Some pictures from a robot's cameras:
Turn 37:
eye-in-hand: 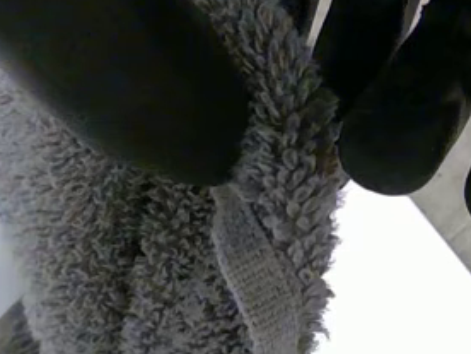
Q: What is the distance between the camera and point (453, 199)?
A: 24.0 inches
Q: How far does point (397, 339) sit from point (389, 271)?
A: 2.9 inches
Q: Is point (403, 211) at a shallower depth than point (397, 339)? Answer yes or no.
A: no
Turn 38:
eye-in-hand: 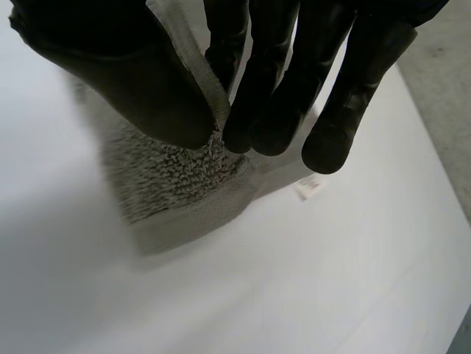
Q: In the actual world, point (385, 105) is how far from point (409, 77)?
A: 5.7 inches
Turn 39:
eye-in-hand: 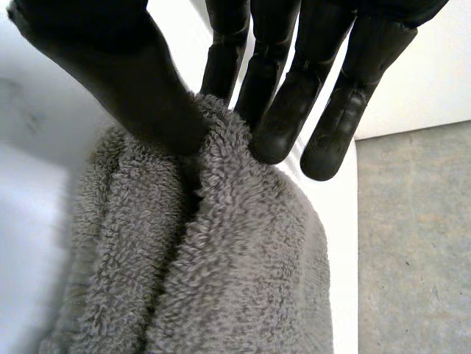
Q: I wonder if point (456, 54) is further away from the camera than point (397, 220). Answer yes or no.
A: no
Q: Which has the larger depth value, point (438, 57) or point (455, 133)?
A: point (455, 133)
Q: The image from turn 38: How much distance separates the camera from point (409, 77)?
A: 24.1 inches
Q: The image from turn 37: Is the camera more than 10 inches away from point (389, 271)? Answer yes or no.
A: yes
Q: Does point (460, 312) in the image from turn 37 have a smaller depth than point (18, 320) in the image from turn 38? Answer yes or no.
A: no
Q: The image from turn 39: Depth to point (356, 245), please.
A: 26.4 inches
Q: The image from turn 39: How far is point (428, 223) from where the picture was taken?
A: 24.9 inches
